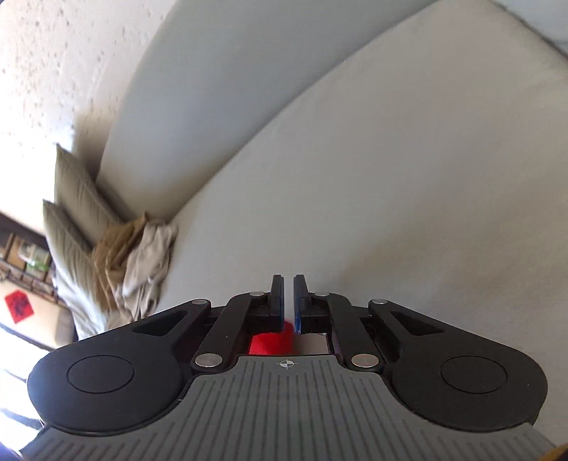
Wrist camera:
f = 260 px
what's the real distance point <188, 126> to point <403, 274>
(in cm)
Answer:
About 41cm.
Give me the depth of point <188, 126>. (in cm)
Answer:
About 40cm.
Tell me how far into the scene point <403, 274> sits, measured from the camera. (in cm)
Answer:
About 11cm.
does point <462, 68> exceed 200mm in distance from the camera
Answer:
No.
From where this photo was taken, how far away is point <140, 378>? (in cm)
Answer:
About 5cm.
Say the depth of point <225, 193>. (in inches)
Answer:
About 14in.
